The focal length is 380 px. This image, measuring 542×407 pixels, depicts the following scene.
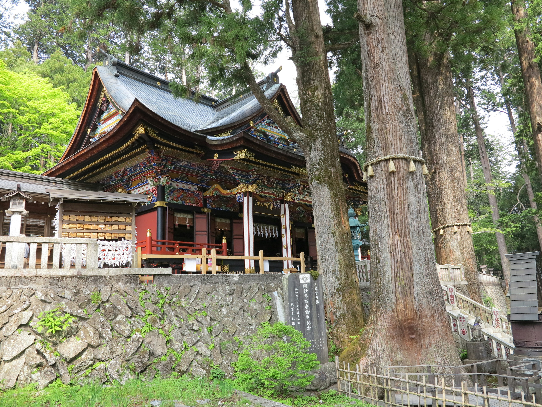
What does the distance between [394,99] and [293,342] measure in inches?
178

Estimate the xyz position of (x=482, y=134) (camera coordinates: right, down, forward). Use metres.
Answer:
(15.44, -5.05, 27.41)

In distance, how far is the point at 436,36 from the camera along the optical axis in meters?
9.91

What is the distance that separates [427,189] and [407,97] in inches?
261

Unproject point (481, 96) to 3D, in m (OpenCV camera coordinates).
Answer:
(15.83, -8.07, 28.30)

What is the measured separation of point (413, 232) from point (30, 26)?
34920 millimetres

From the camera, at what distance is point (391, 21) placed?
7105mm

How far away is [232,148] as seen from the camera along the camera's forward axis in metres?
10.1

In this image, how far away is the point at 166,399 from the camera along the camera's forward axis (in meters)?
4.65

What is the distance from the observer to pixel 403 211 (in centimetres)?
634

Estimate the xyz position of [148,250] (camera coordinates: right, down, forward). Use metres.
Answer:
(-2.83, 1.08, 8.70)

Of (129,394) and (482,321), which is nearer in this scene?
(129,394)

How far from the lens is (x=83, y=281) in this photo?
621 centimetres

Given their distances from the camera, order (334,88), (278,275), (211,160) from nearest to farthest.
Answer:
1. (278,275)
2. (211,160)
3. (334,88)

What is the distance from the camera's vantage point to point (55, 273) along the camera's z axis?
610cm

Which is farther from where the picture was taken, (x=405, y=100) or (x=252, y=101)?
(x=252, y=101)

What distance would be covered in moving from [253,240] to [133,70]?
8517 mm

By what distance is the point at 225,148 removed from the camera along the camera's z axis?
10.1 metres

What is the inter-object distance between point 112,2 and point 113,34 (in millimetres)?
26961

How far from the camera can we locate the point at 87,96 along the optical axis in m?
13.4

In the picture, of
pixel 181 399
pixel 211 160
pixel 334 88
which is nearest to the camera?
pixel 181 399

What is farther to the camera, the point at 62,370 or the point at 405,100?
the point at 405,100

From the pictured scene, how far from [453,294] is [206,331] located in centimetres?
681
